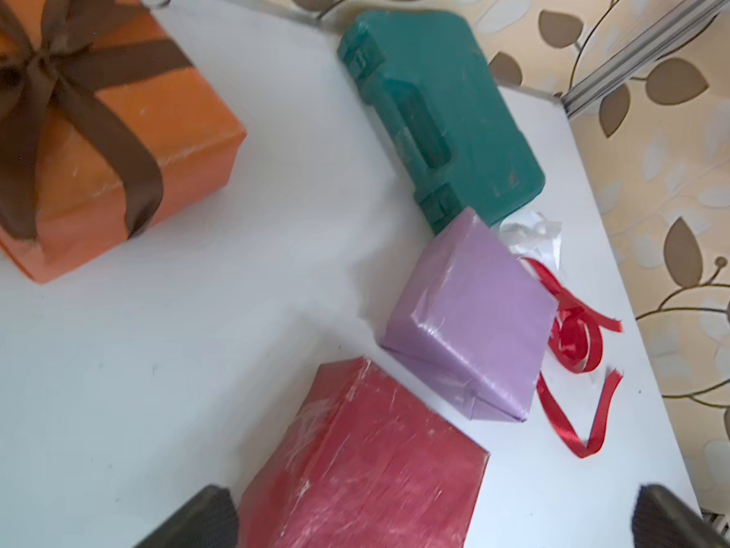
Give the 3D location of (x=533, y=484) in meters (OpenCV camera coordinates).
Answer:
(0.183, 0.213, 0.417)

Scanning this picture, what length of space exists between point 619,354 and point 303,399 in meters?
0.486

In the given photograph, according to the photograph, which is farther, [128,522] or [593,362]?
[593,362]

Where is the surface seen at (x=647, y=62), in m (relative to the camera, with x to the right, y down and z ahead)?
(0.488, -0.343, 0.635)

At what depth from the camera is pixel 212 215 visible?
13.75 inches

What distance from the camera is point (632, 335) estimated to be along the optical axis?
59.4cm

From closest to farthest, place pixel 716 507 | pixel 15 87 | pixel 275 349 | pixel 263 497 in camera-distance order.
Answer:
pixel 15 87 → pixel 263 497 → pixel 275 349 → pixel 716 507

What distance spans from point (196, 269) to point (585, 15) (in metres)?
0.616

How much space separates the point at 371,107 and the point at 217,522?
0.437 meters

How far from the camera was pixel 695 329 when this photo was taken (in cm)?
60.4

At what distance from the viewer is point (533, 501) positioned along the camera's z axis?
41.0 centimetres

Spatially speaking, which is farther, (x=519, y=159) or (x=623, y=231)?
(x=623, y=231)

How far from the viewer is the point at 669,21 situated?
22.85 inches

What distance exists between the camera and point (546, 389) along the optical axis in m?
0.465

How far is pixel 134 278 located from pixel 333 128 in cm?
22.4

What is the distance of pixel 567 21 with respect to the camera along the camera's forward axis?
0.563 meters

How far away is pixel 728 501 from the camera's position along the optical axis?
57.5 centimetres

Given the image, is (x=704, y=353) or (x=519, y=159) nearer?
(x=519, y=159)

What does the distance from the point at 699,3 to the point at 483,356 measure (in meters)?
0.645

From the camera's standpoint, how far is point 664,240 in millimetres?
636

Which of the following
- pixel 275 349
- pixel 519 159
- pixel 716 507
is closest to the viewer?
pixel 275 349

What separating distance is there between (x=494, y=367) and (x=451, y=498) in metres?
0.103

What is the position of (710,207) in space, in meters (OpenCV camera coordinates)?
(0.557, -0.101, 0.574)
